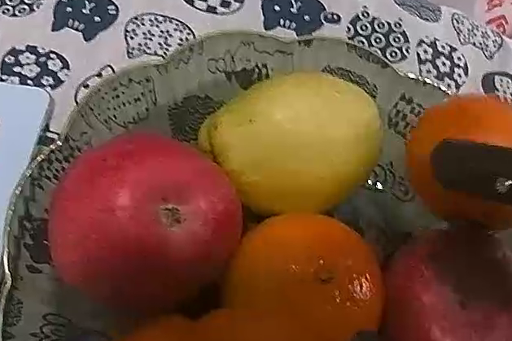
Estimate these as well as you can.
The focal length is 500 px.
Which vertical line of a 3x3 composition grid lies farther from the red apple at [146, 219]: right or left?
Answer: right
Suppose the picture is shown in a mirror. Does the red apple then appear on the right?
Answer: yes
